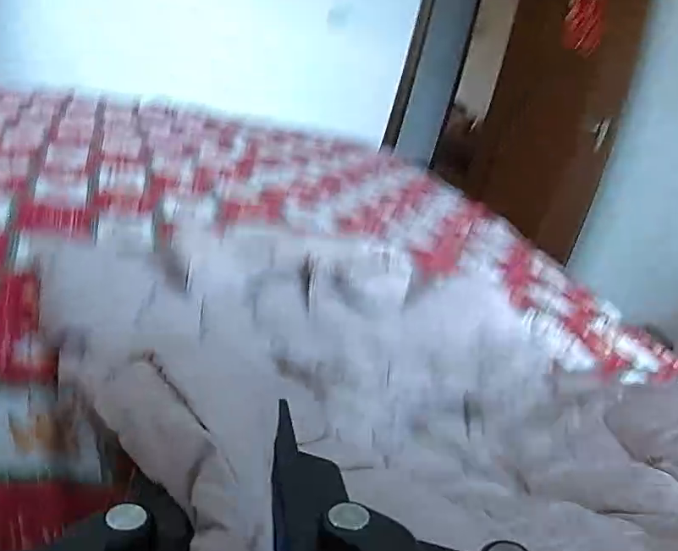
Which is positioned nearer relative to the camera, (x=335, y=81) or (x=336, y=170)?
(x=336, y=170)

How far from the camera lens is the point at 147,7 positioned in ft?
6.292

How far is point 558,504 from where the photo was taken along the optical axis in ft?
0.980

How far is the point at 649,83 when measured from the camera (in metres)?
2.157

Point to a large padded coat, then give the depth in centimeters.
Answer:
(437, 374), 37.6 centimeters

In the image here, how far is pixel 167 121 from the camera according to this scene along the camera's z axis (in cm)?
119.8

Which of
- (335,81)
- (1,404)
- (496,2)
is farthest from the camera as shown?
(496,2)

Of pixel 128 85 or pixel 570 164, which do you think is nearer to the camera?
pixel 128 85

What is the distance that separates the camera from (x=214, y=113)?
1.470 metres

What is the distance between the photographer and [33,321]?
1.248 ft

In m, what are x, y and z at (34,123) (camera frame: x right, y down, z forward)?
(-0.611, -0.321, 0.904)

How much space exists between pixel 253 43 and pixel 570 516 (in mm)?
2322

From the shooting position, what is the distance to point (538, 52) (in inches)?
105.08

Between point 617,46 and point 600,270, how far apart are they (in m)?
1.131

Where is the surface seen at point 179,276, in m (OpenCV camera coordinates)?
(-0.118, 0.001, 0.376)

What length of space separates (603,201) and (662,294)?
57.7cm

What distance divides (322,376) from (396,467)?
0.248ft

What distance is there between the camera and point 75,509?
9.67 inches
